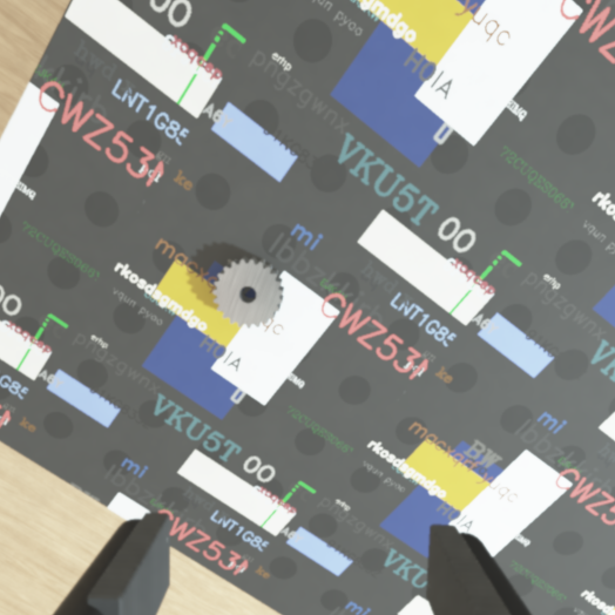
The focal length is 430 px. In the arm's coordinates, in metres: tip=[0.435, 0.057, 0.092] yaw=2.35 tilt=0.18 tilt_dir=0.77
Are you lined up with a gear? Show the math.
Gear: at (244, 304)
Spot straight below the gripper: (303, 346)
Offset right in the image ≈ -0.038 m
Offset up in the image ≈ 0.032 m
Image right, in the arm's axes = (cos(yaw), sin(yaw)) = (cos(2.35), sin(2.35)) = (-0.703, 0.711)
Image up, in the arm's axes = (-sin(yaw), cos(yaw)) = (-0.711, -0.703)
Move = offset right × image right + offset up × image up = -0.038 × (-0.703, 0.711) + 0.032 × (-0.711, -0.703) = (0.004, -0.050) m
Target = tip + move = (0.435, 0.057) + (0.004, -0.050) = (0.439, 0.007) m
Distance to move = √(0.004² + (-0.050)²) = 0.050 m
Lined up (within 0.02 m)? 0.050 ≥ 0.02, so no
